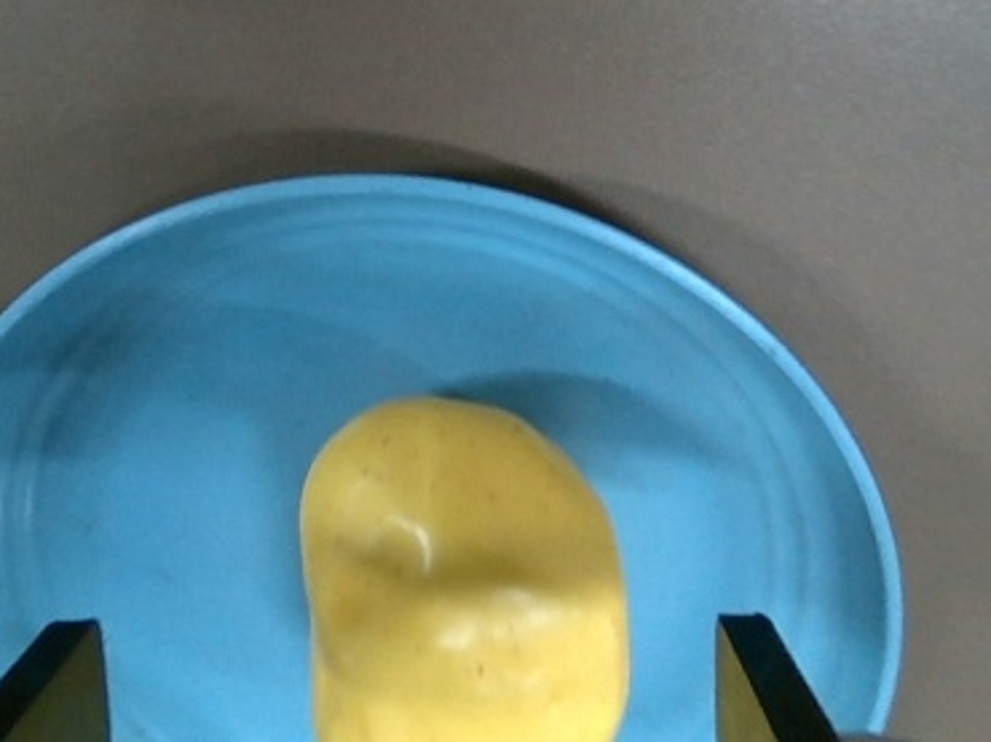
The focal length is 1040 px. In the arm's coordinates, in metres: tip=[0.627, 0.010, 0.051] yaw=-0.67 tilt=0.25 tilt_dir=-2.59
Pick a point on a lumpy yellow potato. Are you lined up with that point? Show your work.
Lumpy yellow potato: pixel (459, 545)
Where the gripper would land: (419, 604)
Gap right in the image ≈ 0.007 m
Gap up in the image ≈ 0.008 m
Image right, in the arm's axes = (cos(yaw), sin(yaw)) = (cos(-0.67), sin(-0.67)) = (0.784, -0.621)
Image up, in the arm's axes = (-sin(yaw), cos(yaw)) = (0.621, 0.784)
Move = gap right * image right + gap up * image up = 0.007 * (0.784, -0.621) + 0.008 * (0.621, 0.784) = (0.010, 0.002) m
Target = tip + move = (0.627, 0.010) + (0.010, 0.002) = (0.637, 0.012) m
Length of the move = sqrt(0.010^2 + 0.002^2) = 0.010 m
Lined up (within 0.02 m)? 0.010 < 0.02, so yes
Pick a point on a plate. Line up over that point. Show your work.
Plate: pixel (119, 446)
Where the gripper would land: (419, 604)
Gap right in the image ≈ -0.069 m
Gap up in the image ≈ 0.002 m
Image right, in the arm's axes = (cos(yaw), sin(yaw)) = (cos(-0.67), sin(-0.67)) = (0.784, -0.621)
Image up, in the arm's axes = (-sin(yaw), cos(yaw)) = (0.621, 0.784)
Move = gap right * image right + gap up * image up = -0.069 * (0.784, -0.621) + 0.002 * (0.621, 0.784) = (-0.053, 0.044) m
Target = tip + move = (0.627, 0.010) + (-0.053, 0.044) = (0.574, 0.054) m
Length of the move = sqrt((-0.053)^2 + 0.044^2) = 0.069 m
Lined up before the move (within 0.02 m)? 0.069 >= 0.02, so no
